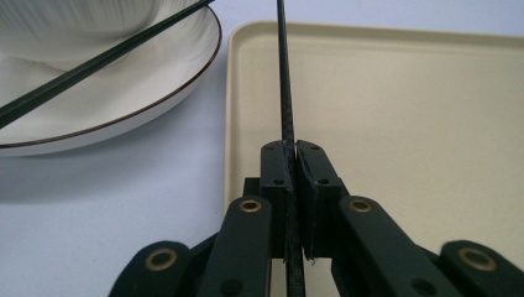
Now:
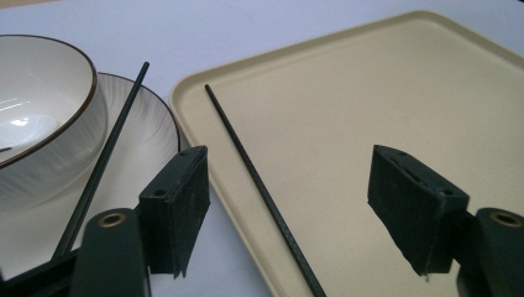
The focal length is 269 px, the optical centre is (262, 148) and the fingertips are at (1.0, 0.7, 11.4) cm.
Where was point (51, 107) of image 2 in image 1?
out of view
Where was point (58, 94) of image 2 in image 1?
out of view
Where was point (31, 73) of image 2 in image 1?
out of view
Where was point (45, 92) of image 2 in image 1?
out of view
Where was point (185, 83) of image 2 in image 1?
[257, 28]
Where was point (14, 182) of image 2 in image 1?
[20, 12]
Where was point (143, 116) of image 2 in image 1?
[197, 39]
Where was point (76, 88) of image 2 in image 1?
out of view
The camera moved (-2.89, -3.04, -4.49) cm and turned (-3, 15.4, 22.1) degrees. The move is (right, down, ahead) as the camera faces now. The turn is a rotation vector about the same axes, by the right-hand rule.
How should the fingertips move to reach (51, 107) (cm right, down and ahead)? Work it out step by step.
Same point in image 1: out of view, so can't triangulate
Estimated depth: about 18.9 cm
Right of the camera: about -15.0 cm
Down from the camera: about -3.0 cm
From the fingertips = (right, down, depth) - fingertips = (-15.0, -3.0, 18.9) - (1.0, 0.7, 11.4) = (-16.0, -3.7, 7.5) cm
Is that point where the fingertips would close? no
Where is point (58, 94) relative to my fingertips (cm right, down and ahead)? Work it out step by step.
Same point in image 1: out of view, so can't triangulate
Estimated depth: about 18.7 cm
Right of the camera = (x - centre x) * depth / focal length = (58 - 262) * 18.7 / 269 = -14.2 cm
Down from the camera = (y - centre y) * depth / focal length = (94 - 148) * 18.7 / 269 = -3.8 cm
From the fingertips = (right, down, depth) - fingertips = (-14.2, -3.8, 18.7) - (1.0, 0.7, 11.4) = (-15.2, -4.5, 7.3) cm
Is that point where the fingertips would close? no
